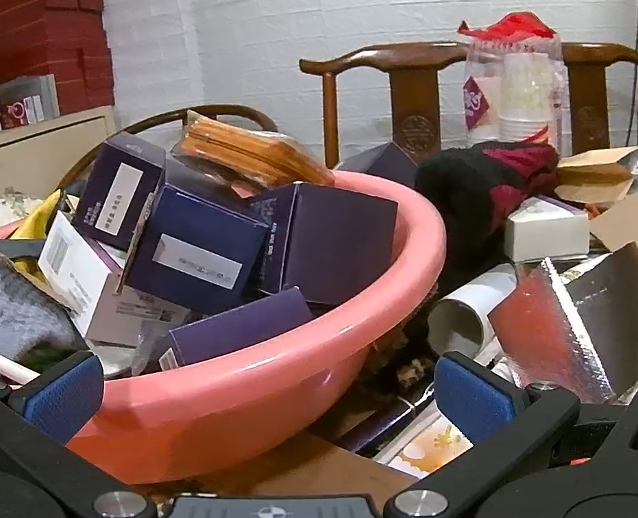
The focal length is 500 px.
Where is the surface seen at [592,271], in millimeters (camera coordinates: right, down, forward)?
(171, 10, 289)

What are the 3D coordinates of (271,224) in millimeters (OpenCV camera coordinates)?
(-24, -18, 262)

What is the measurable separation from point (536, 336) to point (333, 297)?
10.9cm

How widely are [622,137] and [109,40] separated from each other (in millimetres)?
1651

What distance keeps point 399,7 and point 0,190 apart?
1.15m

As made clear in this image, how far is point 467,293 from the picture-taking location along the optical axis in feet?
0.95

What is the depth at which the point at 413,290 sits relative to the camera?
0.21 metres

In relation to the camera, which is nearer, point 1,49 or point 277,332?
point 277,332

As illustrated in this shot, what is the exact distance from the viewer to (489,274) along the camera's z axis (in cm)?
32.6

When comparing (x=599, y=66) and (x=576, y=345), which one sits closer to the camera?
(x=576, y=345)

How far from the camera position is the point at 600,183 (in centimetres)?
43.0

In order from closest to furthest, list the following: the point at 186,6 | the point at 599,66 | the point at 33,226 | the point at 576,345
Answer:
1. the point at 576,345
2. the point at 33,226
3. the point at 599,66
4. the point at 186,6

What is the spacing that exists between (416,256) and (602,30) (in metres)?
1.38

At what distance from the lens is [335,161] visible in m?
1.11

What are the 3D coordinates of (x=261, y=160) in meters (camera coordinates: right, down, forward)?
(-0.033, -0.056, 0.289)

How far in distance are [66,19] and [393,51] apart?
101.5 centimetres

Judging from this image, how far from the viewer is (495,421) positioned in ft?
0.33

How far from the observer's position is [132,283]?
247 millimetres

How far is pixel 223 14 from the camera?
4.653ft

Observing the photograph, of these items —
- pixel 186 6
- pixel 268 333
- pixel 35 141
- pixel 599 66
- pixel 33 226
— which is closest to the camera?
pixel 268 333

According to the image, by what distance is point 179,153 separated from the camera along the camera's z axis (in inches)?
11.98

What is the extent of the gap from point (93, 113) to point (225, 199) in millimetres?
1387

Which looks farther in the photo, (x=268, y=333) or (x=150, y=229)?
(x=150, y=229)
